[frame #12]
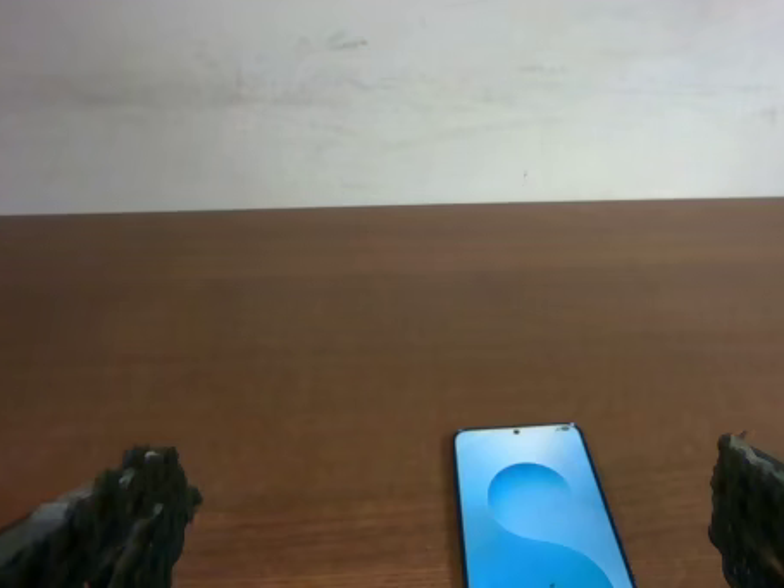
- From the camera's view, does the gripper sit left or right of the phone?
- Left.
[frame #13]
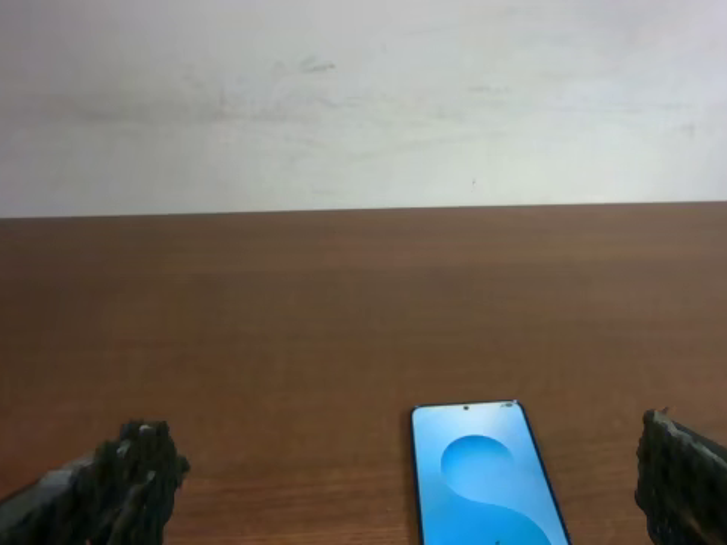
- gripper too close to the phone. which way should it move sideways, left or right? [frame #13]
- Left.
